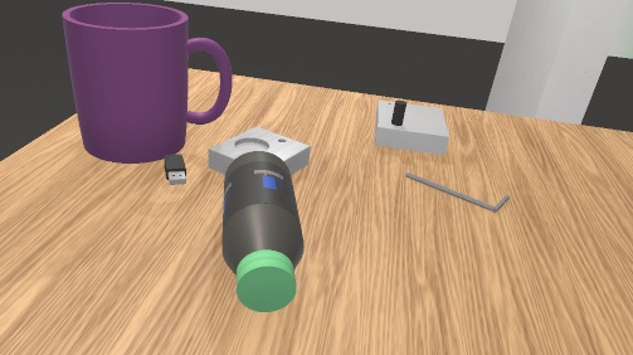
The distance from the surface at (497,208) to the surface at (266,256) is 21 centimeters.
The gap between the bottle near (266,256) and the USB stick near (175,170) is 4 centimeters.
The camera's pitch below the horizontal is 28 degrees.
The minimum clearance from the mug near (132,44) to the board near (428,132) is 14 centimeters.
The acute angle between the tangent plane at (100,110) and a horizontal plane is 88 degrees.
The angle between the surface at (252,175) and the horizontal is 15 degrees.
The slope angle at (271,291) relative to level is 90 degrees.
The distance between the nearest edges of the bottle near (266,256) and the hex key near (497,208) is 12 centimeters.
